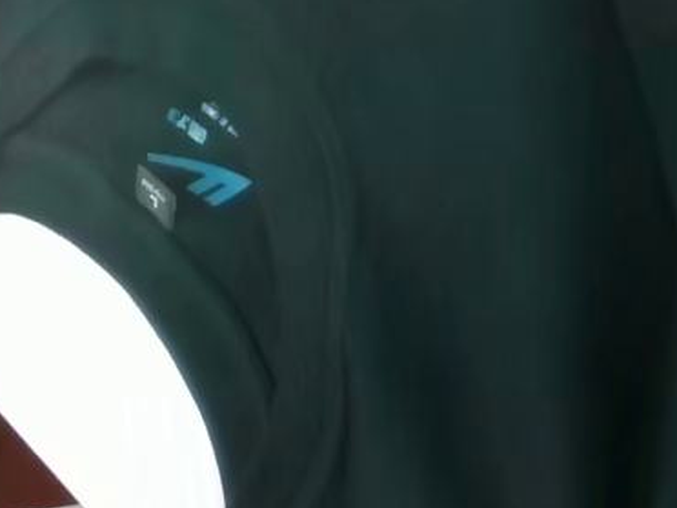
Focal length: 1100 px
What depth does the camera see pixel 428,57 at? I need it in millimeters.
267
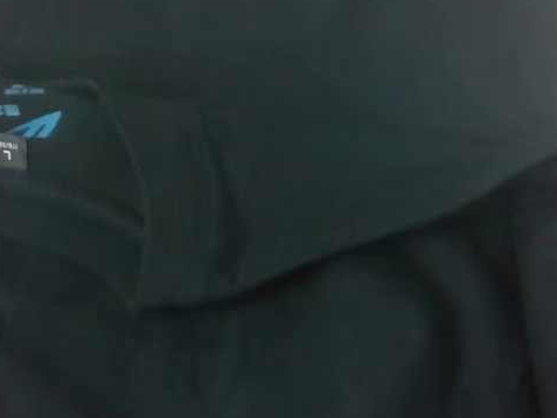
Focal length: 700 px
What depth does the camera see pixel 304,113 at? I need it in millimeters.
279
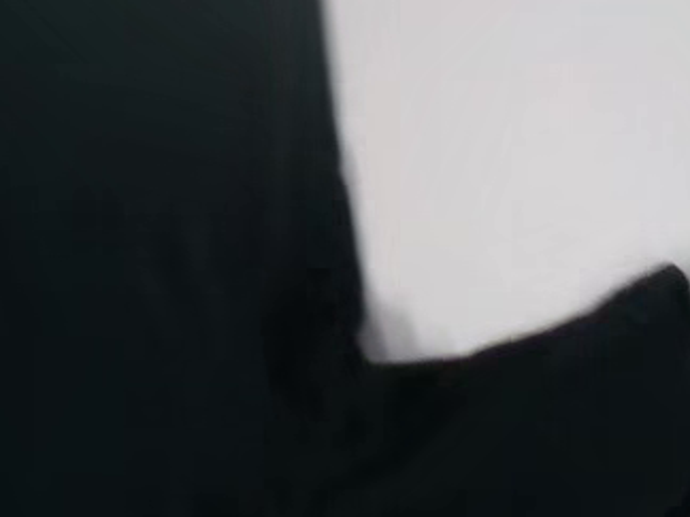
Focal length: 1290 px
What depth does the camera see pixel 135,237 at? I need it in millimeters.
376
